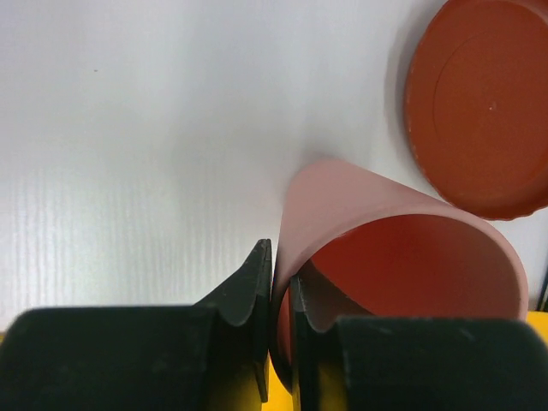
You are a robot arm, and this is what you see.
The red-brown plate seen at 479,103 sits 24.7 cm from the camera.
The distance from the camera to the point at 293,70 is 21.5 cm.
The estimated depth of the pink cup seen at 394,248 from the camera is 17.6 cm.
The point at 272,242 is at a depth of 23.0 cm.
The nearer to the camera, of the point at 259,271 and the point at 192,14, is the point at 259,271.
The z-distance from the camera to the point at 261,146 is 21.9 cm.
